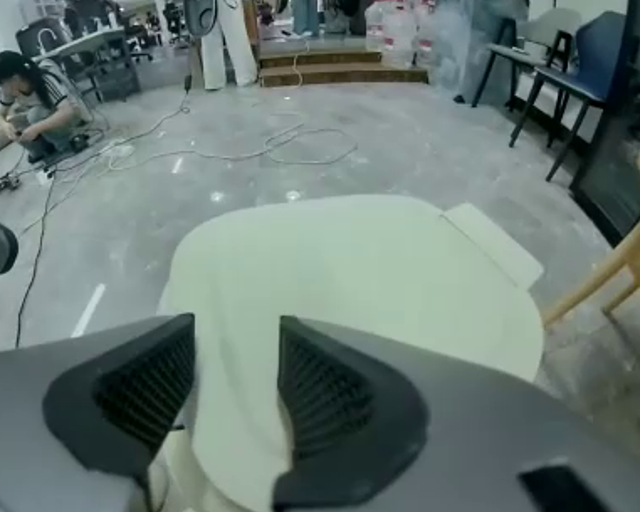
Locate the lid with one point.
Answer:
(363, 279)

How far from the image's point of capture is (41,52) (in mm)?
1130

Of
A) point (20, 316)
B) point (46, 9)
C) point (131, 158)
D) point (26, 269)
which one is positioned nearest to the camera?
point (20, 316)

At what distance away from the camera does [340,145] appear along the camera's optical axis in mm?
1119

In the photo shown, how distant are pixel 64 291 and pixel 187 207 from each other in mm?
504

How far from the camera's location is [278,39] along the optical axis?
2147 mm

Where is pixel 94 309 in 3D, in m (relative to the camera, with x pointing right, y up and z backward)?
(-0.587, -0.184, -0.521)

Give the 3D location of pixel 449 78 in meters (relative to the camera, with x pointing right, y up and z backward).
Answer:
(1.048, 1.220, -1.592)

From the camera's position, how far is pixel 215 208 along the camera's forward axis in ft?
2.645

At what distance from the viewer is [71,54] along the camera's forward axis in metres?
1.186

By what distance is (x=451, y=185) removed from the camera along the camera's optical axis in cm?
95.9

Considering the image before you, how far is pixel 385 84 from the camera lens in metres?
1.806

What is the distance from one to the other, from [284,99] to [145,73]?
1.961 metres

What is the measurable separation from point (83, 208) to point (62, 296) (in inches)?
18.31

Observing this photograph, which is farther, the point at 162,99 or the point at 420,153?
the point at 162,99

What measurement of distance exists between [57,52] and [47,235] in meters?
2.495

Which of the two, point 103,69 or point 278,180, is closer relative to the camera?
point 278,180

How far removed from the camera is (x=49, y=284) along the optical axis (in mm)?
523
